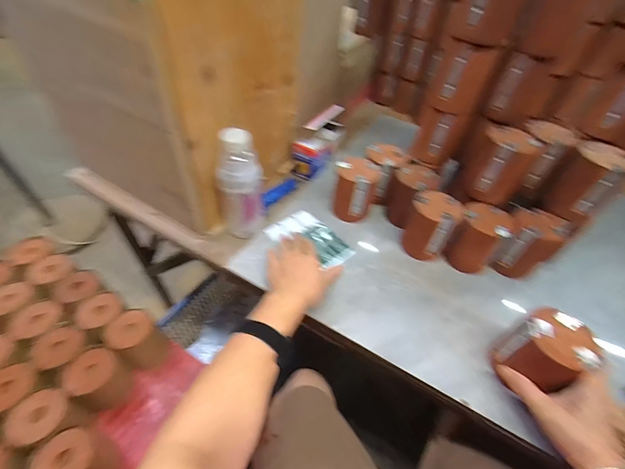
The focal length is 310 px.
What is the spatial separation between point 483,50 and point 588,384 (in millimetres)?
439

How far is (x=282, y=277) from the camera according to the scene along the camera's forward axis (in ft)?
1.467

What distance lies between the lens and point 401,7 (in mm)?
770

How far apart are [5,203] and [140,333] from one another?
3.775ft

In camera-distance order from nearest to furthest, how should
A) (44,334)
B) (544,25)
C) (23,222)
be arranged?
1. (544,25)
2. (44,334)
3. (23,222)

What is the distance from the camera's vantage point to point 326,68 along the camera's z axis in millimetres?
687

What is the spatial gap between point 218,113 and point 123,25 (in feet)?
0.484

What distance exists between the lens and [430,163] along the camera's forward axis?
588mm

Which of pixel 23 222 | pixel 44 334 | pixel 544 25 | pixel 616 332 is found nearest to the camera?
pixel 544 25

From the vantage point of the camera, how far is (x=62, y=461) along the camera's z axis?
459mm

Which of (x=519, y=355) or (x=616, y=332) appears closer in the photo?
(x=519, y=355)

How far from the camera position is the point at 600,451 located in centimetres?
32.1

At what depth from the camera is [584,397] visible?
343mm

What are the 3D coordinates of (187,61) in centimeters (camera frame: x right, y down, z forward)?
(-15.2, -21.2, 37.8)

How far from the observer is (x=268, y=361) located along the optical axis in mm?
336

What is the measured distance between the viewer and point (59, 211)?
1.373 m

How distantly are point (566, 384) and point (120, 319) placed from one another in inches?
27.88

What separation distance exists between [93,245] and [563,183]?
1574 millimetres

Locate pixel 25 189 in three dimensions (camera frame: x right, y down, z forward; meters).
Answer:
(-1.172, -0.185, 1.262)

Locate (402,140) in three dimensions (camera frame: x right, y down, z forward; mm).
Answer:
(239, -249, 822)

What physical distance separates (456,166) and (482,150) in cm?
10.0

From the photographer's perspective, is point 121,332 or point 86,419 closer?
point 86,419
